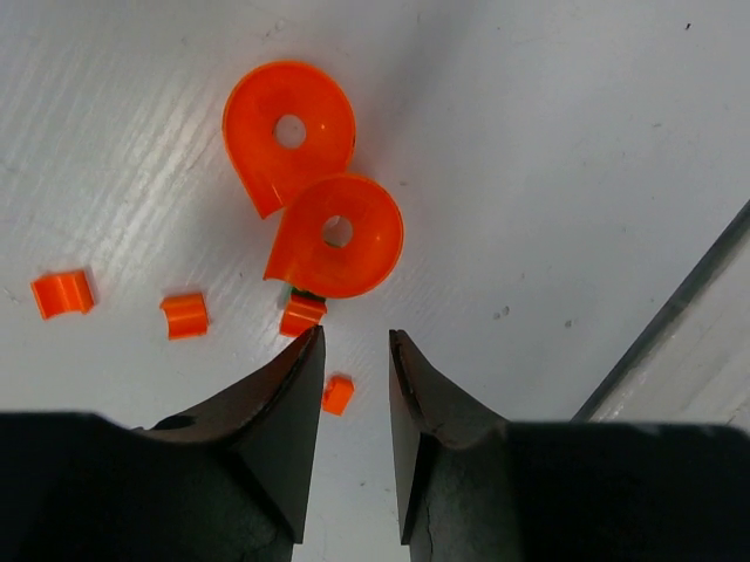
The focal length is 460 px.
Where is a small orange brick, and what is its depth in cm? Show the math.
Position in the image: (302, 314)
Opposite edges: (283, 310), (319, 323)
Size in the image = √((319 - 283)² + (323 - 310)²) = 38 px
Physical size ≈ 1.6 cm
Depth = focal length × physical size / size in the image = 460 × 1.6 / 38 = 19.4 cm
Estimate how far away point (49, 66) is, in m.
0.158
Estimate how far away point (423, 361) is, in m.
0.113
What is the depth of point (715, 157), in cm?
22.7
